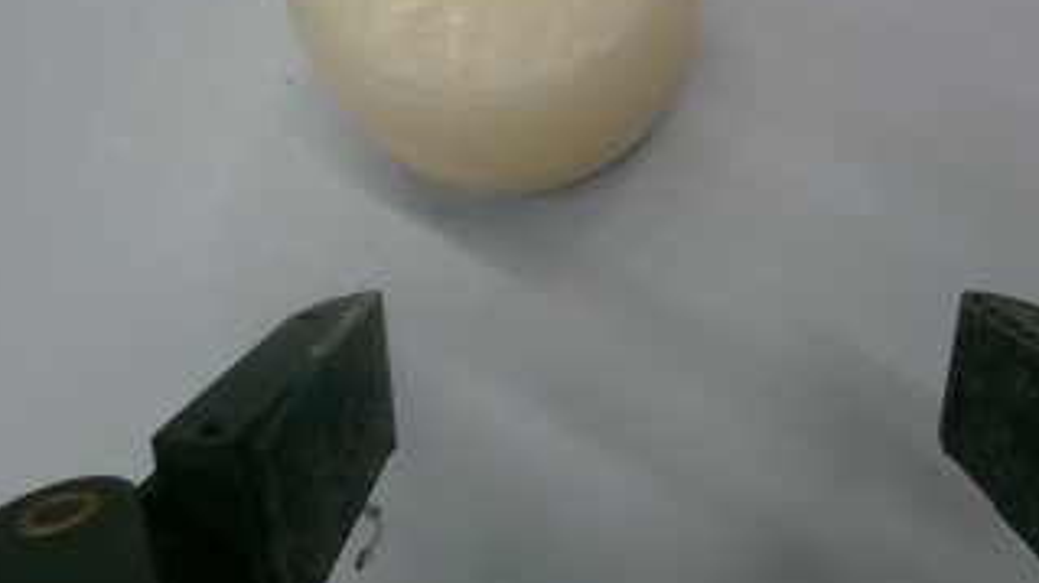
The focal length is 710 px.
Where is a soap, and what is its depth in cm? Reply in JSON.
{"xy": [493, 34], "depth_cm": 9.8}
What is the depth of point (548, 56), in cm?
9.8
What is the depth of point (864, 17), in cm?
12.9
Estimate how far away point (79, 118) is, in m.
0.14
